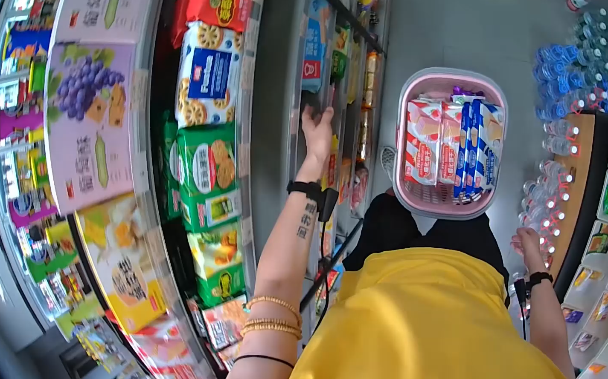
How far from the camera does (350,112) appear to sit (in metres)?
1.02

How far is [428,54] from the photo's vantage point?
4.600ft

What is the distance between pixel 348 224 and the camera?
1.24 meters

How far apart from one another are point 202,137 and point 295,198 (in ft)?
0.67

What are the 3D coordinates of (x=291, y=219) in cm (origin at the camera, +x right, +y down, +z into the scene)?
(-2.3, 5.4, 46.8)

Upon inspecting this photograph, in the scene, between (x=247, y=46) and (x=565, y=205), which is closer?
(x=247, y=46)

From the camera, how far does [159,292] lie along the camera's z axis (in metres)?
0.37

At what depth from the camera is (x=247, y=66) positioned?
1.293ft

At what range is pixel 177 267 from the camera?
1.860 ft

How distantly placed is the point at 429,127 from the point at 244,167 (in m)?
0.48

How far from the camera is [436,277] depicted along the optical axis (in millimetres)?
379

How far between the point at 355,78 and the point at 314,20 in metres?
0.43

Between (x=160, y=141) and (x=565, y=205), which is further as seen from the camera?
(x=565, y=205)

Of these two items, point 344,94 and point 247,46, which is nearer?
point 247,46

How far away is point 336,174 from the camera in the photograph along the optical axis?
36.80 inches

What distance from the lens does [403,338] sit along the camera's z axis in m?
0.25

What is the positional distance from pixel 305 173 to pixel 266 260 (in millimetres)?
183

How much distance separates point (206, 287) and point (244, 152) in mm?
257

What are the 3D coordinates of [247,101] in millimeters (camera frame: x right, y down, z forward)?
(-99, -146, 419)

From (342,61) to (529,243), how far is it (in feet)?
2.60

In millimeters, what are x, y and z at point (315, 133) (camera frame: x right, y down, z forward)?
(22, -115, 536)
